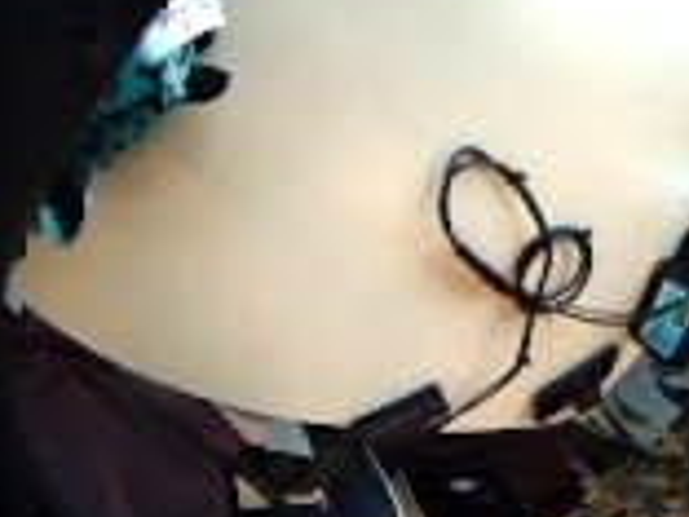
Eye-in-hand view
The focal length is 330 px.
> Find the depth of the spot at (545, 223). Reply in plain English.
It's roughly 20.3 cm from the lens.
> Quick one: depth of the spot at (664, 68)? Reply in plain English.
Around 16.2 cm.
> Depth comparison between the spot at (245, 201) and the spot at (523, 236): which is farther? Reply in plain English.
The spot at (523, 236) is farther.
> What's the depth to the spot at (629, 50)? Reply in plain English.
I'd say 15.2 cm.
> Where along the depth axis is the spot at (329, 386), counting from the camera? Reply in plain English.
Close to 25.2 cm.
